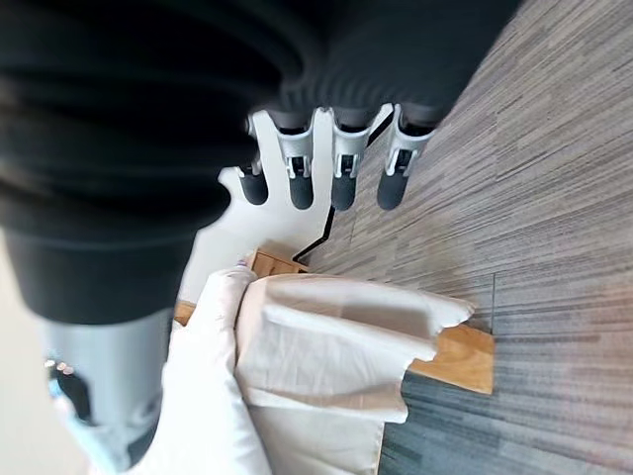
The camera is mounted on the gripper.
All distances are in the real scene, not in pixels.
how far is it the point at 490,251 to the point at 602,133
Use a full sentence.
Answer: The estimated distance from the point at 602,133 to the point at 490,251 is 29.5 cm.
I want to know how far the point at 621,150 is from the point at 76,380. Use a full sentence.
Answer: The segment joining the point at 621,150 and the point at 76,380 has a length of 80.6 cm.
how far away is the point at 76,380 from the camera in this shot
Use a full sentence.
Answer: The camera's distance to the point at 76,380 comes out to 6.2 cm.
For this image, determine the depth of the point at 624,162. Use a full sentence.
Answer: The camera is separated from the point at 624,162 by 53.7 cm.
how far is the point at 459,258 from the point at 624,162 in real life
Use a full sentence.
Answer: The Euclidean distance from the point at 624,162 to the point at 459,258 measures 34.8 cm.
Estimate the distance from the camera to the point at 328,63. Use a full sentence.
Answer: The point at 328,63 is at a depth of 6.9 cm.
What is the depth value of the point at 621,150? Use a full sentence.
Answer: The point at 621,150 lies at roughly 54.6 cm from the camera.
